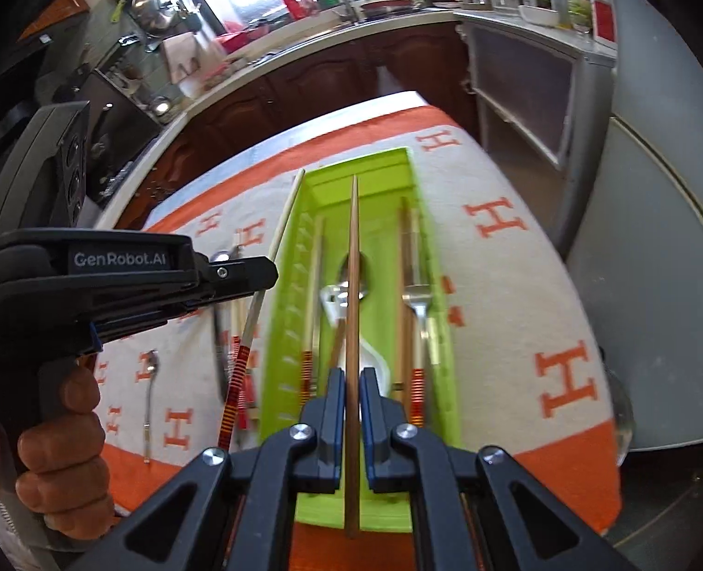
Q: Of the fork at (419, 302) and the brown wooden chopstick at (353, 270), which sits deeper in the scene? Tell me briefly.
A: Looks like the fork.
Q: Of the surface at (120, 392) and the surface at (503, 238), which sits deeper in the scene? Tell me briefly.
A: Looks like the surface at (120, 392).
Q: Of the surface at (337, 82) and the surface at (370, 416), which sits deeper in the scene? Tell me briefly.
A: Looks like the surface at (337, 82).
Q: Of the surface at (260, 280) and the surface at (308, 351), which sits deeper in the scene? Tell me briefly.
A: Looks like the surface at (308, 351).
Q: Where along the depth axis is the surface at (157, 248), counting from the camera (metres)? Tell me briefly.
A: Approximately 0.080 meters.
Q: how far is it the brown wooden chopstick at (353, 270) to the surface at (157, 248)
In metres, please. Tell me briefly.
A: Around 0.099 meters.
